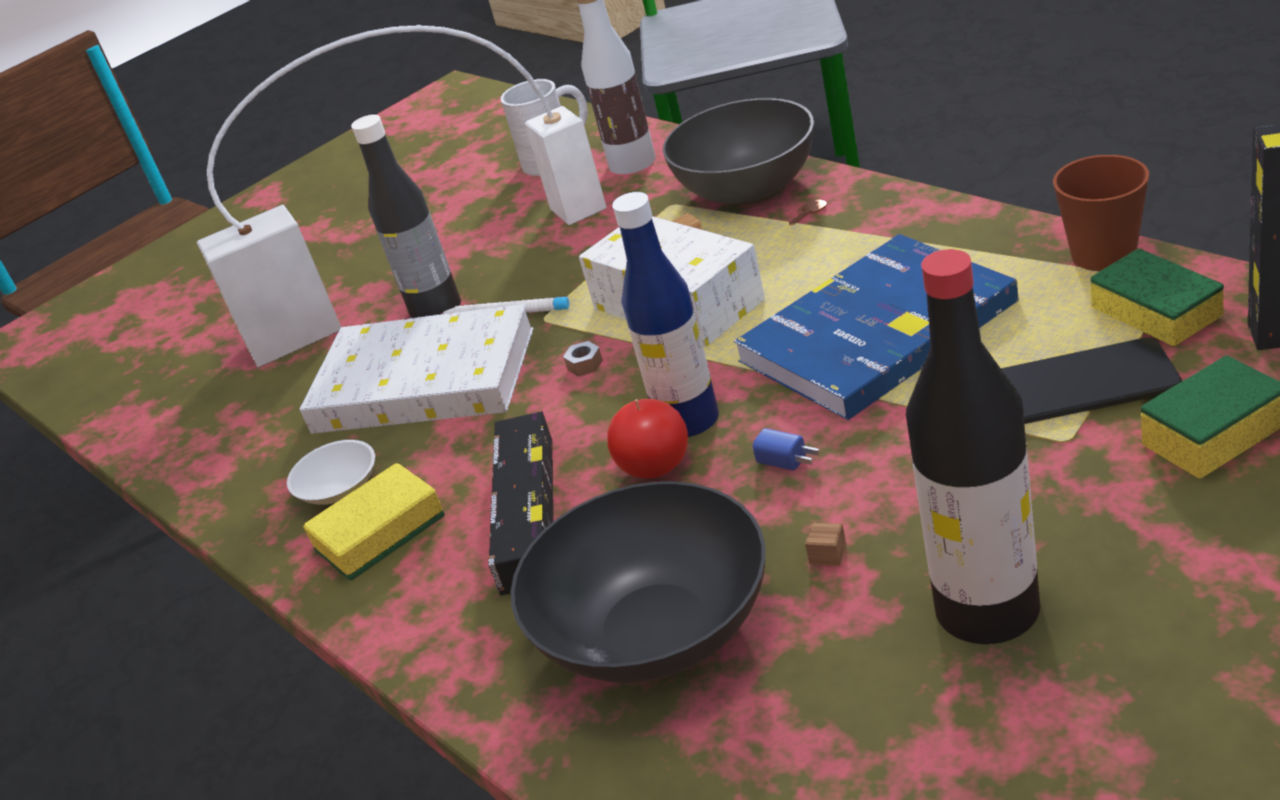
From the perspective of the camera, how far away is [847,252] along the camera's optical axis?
4.819 ft

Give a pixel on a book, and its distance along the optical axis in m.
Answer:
(419, 370), 1.420 m

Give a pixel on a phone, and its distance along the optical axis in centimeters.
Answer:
(1092, 379), 120.2 centimeters

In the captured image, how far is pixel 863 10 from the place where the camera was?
4.197 meters

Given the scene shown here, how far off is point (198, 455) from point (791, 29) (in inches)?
77.50

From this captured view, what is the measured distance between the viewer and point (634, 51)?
4.348 m

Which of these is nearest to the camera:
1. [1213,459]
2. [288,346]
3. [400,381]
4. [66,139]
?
[1213,459]

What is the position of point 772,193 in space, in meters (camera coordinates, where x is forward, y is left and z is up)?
(1.580, -0.148, 0.231)

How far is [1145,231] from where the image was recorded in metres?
2.943

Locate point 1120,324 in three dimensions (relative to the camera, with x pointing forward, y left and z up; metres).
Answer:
(1.267, -0.432, 0.068)

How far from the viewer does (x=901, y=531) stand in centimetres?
112.3

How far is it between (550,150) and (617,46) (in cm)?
15.9

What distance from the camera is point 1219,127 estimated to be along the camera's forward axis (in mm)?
3206

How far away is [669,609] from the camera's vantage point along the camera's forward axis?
1107 millimetres

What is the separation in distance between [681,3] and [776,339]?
11.402 feet

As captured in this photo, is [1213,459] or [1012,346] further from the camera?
[1012,346]

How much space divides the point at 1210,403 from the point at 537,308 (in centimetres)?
69.6

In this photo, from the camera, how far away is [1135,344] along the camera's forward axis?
1227mm

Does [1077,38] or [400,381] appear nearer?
[400,381]
